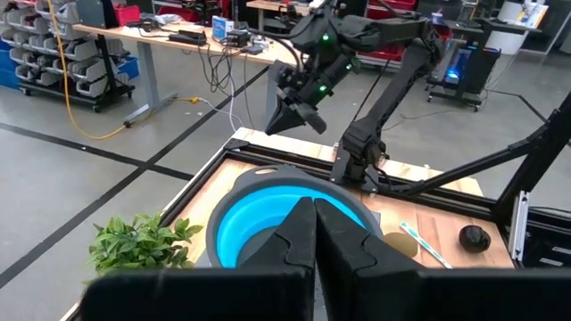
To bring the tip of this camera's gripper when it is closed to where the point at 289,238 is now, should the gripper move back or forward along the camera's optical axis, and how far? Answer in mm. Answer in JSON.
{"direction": "back", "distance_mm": 37}

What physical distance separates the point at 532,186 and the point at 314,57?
1.884ft

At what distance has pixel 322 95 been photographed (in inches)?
20.68

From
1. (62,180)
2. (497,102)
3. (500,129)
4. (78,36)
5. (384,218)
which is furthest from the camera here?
(497,102)

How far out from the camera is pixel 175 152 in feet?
7.61

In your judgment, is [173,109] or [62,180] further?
[173,109]

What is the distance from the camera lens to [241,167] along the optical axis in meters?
0.79

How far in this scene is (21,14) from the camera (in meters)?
2.45

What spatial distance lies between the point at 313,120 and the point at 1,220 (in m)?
2.07

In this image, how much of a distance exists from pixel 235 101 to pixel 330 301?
10.600 ft

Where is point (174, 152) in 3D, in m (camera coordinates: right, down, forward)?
(-0.914, -0.083, 2.319)

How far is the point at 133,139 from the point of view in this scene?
243.0 cm

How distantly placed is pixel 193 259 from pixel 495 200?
2.457 ft

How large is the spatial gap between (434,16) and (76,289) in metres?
4.33

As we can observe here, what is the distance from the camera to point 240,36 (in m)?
2.06

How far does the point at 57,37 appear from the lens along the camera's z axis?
2.28 m

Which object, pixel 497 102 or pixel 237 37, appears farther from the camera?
pixel 497 102

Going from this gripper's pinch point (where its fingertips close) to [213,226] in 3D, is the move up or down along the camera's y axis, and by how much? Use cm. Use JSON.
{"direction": "down", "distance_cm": 5.1}

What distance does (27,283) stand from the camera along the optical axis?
1.36m

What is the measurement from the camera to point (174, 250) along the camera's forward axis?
44.7cm

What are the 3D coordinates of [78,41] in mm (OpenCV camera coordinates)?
(-1804, -1052, 2465)

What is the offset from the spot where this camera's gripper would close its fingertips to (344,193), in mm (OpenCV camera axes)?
(67, 21, 284)

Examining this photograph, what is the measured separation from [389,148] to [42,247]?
100.72 inches

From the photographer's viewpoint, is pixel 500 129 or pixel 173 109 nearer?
pixel 173 109

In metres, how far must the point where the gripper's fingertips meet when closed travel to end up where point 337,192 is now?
0.29

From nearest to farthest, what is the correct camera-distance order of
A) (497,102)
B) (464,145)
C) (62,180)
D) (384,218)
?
(384,218)
(62,180)
(464,145)
(497,102)

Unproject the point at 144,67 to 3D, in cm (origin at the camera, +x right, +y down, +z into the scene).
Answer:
(-132.8, -89.1, 266.3)
